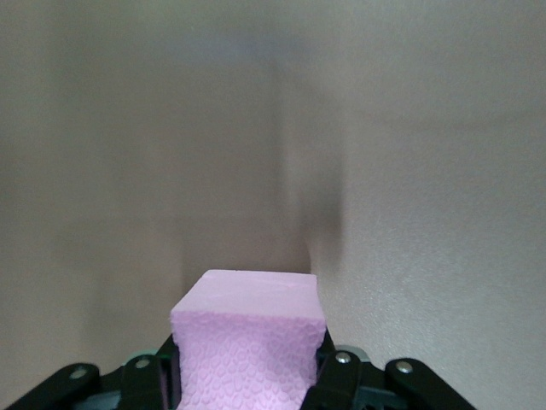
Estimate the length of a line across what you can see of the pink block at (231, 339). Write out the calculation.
Physical size ≈ 5.5 cm
Edges: (175, 339), (322, 339)
Size in pixels = 322 − 175 = 147 px
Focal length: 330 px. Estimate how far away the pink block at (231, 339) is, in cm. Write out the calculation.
Distance = focal length × physical size / size in pixels = 330 × 5.5 / 147 = 12.3 cm
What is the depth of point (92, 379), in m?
0.106
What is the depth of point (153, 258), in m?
0.201
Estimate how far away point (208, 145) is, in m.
0.194
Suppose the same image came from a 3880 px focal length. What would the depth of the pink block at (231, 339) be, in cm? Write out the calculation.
Distance = focal length × physical size / size in pixels = 3880 × 5.5 / 147 = 145.2 cm
